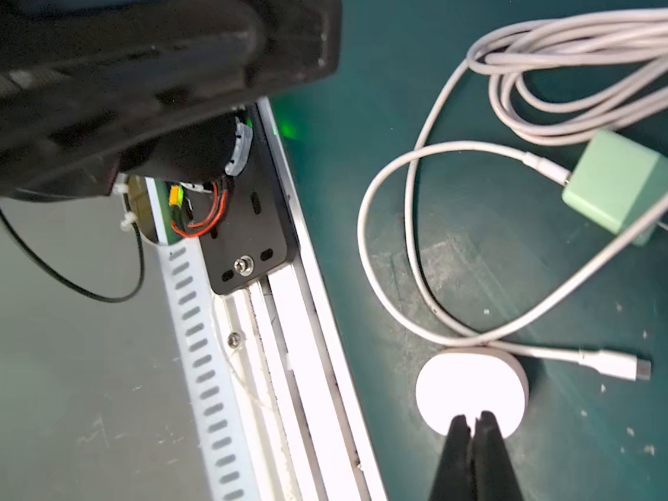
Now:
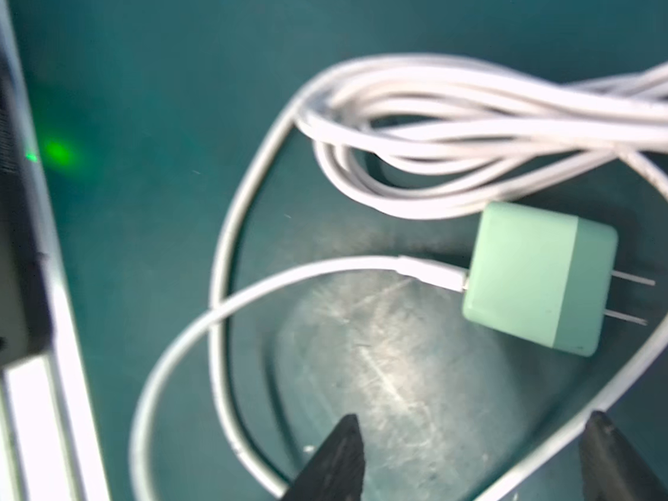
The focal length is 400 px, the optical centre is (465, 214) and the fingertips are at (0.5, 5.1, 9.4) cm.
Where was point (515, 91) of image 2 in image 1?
[624, 18]
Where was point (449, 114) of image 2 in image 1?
[577, 42]
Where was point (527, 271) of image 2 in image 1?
[612, 178]
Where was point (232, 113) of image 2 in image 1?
[416, 83]
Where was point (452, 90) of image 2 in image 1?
[581, 30]
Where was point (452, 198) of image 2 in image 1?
[571, 126]
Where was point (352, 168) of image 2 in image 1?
[504, 101]
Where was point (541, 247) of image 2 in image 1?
[626, 163]
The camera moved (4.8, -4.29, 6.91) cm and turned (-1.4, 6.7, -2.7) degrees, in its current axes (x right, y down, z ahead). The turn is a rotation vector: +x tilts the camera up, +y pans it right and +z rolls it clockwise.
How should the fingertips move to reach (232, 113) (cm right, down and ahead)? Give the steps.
In image 1: (416, 83)
Lens distortion: small
Without the rotation = (416, 83) rotated by (1.4, -6.7, 2.7) degrees = (374, 66)
Disparity in x = 374 - 232 = 142 px
Pixels from centre = 374 - 465 = -91 px
Depth = (focal length × move right - pixels from centre × move ahead) / disparity = (400 × 4.8 - (-91) × 6.91) / 142 = (1920 - (-628.81)) / 142 = 2548.81 / 142 = 17.9 cm
Right of the camera ≈ -10.4 cm
Down from the camera ≈ -4.2 cm
Offset = (right, down, depth) - fingertips = (-10.4, -4.2, 17.9) - (0.5, 5.1, 9.4) = (-10.9, -9.3, 8.5) cm
If I closed now, would that point be between the fingertips? no
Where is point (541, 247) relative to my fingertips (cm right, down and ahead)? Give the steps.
In image 1: (626, 163)
Lens distortion: small, but non-square pixels can throw off triangulation
Estimated depth ≈ 13.2 cm
Right of the camera = (x - centre x) × depth / focal length = (541 - 465) × 13.2 / 400 = 2.5 cm
Down from the camera = (y - centre y) × depth / focal length = (247 - 214) × 13.2 / 400 = 1.1 cm
Offset = (right, down, depth) - fingertips = (2.5, 1.1, 13.2) - (0.5, 5.1, 9.4) = (2.0, -4.0, 3.8) cm
If I closed now, would that point be between the fingertips? no
